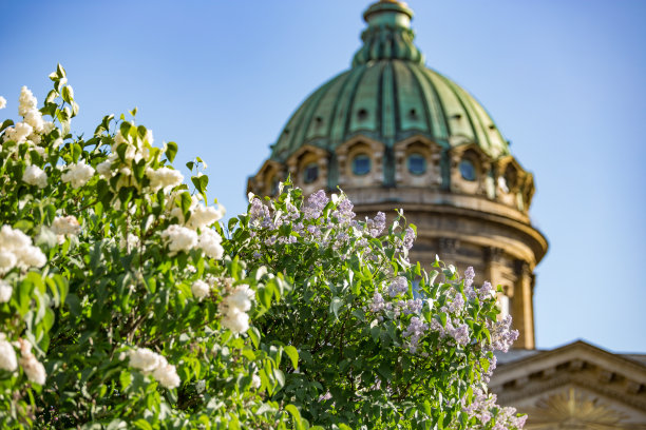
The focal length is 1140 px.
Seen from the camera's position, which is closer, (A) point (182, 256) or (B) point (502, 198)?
(A) point (182, 256)

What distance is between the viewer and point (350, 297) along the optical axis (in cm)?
1228

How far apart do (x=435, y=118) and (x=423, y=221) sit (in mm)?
7990

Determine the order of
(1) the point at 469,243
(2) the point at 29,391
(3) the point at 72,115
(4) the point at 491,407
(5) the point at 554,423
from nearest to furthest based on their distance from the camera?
1. (2) the point at 29,391
2. (3) the point at 72,115
3. (4) the point at 491,407
4. (5) the point at 554,423
5. (1) the point at 469,243

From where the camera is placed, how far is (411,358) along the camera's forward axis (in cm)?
1233

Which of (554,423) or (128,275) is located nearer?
(128,275)

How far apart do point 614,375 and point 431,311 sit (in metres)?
30.5

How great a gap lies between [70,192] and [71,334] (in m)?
1.47

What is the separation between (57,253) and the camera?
10.4m

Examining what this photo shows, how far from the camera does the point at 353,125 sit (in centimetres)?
6412

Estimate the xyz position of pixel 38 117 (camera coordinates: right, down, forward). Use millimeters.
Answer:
(-2686, -922, 10766)

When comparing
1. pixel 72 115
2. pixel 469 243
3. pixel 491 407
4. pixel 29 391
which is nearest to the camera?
pixel 29 391

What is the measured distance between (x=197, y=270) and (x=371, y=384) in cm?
371

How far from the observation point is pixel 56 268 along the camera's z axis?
32.0ft

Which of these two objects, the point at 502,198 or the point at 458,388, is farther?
the point at 502,198

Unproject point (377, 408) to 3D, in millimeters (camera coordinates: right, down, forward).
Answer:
(573, 2043, 12023)

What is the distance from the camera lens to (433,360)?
12.4m

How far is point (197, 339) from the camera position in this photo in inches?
385

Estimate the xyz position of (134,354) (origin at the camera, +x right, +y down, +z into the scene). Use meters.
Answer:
(-1.44, 1.07, 8.69)

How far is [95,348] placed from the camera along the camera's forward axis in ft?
30.9

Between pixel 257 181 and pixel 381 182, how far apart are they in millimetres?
8361

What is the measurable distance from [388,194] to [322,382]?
48.2m

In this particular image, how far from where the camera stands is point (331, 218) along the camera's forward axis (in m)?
13.3
